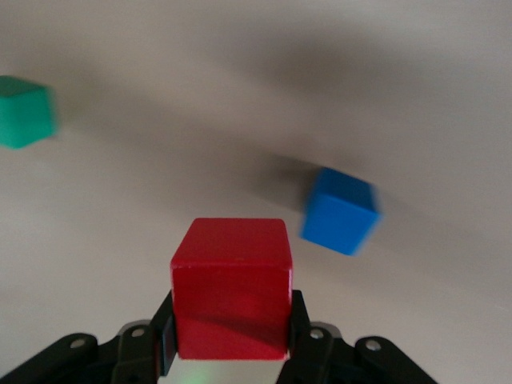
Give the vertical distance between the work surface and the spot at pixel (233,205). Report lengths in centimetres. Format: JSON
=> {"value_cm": 0.0}
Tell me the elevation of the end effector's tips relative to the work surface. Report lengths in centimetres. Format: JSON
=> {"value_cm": 15.2}
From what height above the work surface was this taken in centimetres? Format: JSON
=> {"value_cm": 25.9}
